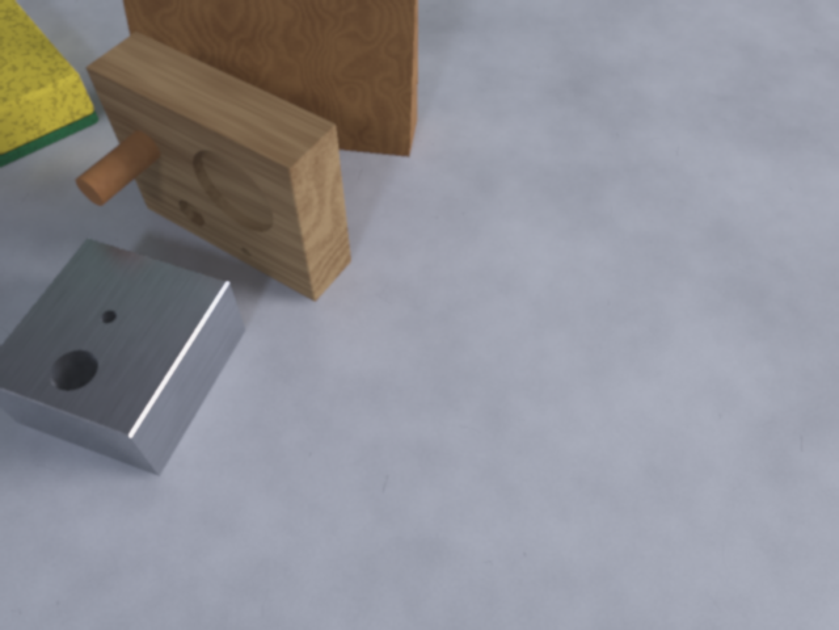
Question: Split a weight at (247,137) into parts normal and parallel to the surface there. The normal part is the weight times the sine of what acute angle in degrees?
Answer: 90 degrees

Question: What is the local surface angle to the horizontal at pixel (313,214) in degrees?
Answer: 90 degrees

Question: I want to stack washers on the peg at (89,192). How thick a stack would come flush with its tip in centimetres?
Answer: 3.1 cm

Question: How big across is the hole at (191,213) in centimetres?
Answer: 1.5 cm

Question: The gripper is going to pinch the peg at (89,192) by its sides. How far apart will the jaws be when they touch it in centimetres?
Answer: 1.3 cm

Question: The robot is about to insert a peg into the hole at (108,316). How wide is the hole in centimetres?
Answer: 0.6 cm

